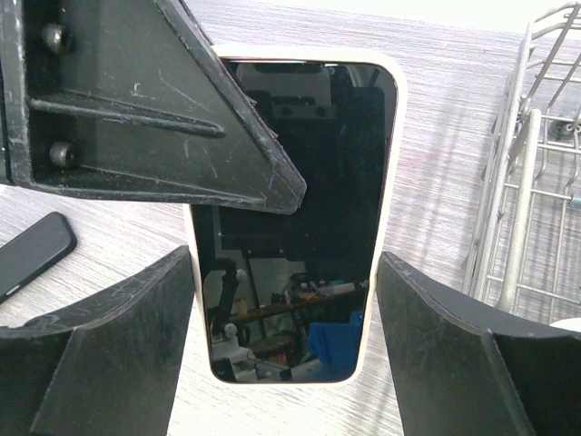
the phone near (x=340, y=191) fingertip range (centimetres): 4.0
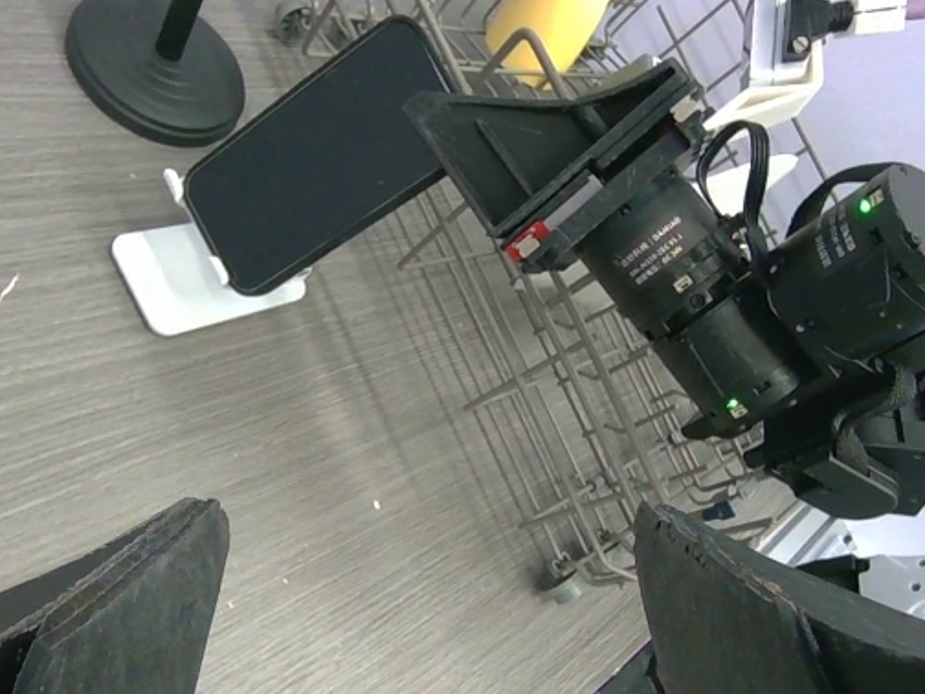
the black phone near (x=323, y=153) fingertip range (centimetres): 27.6
